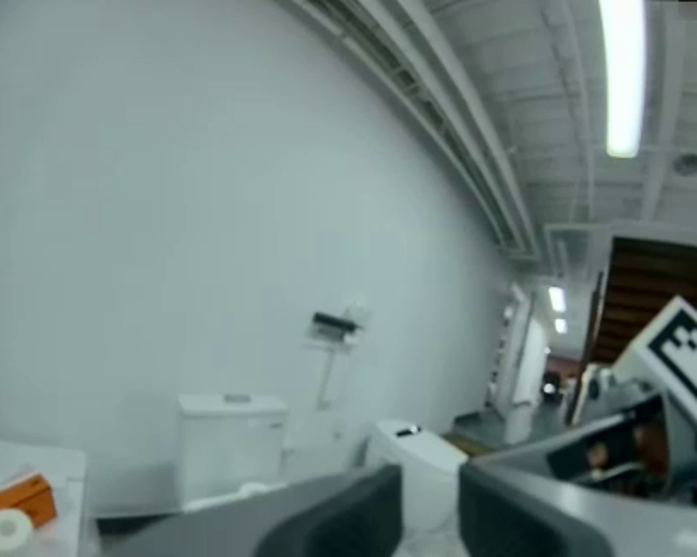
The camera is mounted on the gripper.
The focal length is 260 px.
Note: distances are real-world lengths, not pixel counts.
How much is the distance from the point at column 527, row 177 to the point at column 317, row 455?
approximately 2.89 m
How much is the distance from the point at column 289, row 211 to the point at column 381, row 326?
approximately 0.86 m
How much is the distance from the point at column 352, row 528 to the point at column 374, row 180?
approximately 1.66 m
